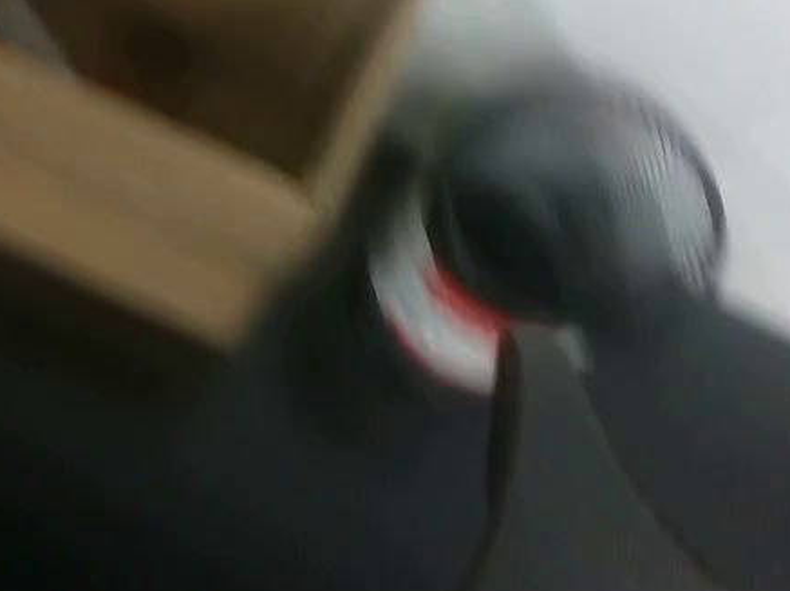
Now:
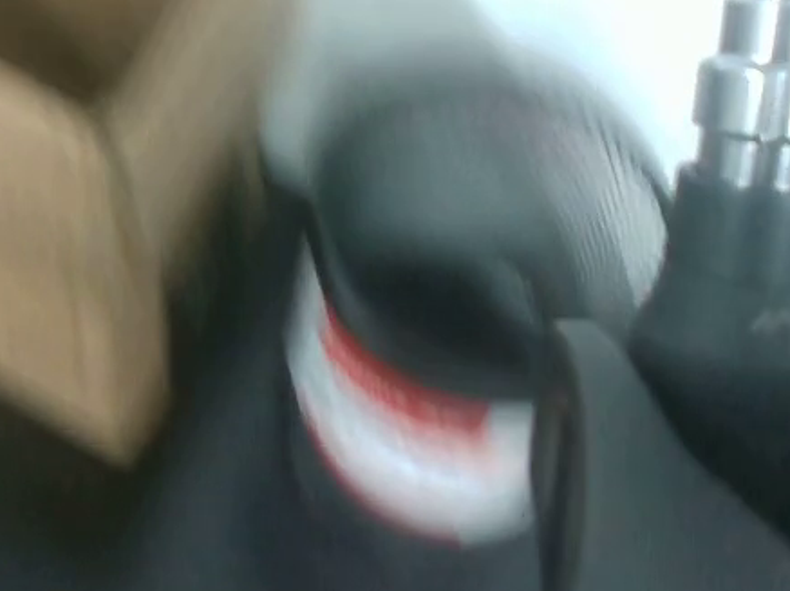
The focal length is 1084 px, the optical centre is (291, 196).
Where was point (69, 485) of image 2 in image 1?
[135, 362]
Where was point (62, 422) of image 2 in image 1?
[119, 308]
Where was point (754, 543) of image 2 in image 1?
on the gripper
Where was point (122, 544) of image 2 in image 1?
[186, 406]
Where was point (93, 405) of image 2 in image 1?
[150, 298]
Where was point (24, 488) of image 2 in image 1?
[98, 369]
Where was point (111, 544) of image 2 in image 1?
[177, 407]
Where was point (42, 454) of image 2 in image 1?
[107, 338]
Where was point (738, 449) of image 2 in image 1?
on the gripper
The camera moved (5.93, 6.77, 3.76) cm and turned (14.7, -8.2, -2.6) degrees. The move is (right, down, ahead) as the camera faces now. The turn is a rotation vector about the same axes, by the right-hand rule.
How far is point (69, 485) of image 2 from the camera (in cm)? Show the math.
Match in image 1: (135, 362)
Lens distortion: small
Without the rotation = (135, 362) rotated by (-14.7, 8.2, 2.6) degrees = (272, 657)
Parallax in x = 272 - 69 = 203 px
Pixels from centre = 272 - 291 = -19 px
Depth = (focal length · move right - pixels from centre · move ahead) / parallax = (1084 · 5.93 - (-19) · 3.76) / 203 = (6428.12 - (-71.44)) / 203 = 6499.56 / 203 = 32.0 cm
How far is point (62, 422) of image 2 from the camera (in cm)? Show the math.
Match in image 1: (119, 308)
Lens distortion: small
Without the rotation = (119, 308) rotated by (-14.7, 8.2, 2.6) degrees = (259, 595)
Parallax in x = 259 - 62 = 197 px
Pixels from centre = 259 - 291 = -32 px
Depth = (focal length · move right - pixels from centre · move ahead) / parallax = (1084 · 5.93 - (-32) · 3.76) / 197 = (6428.12 - (-120.32)) / 197 = 6548.44 / 197 = 33.2 cm
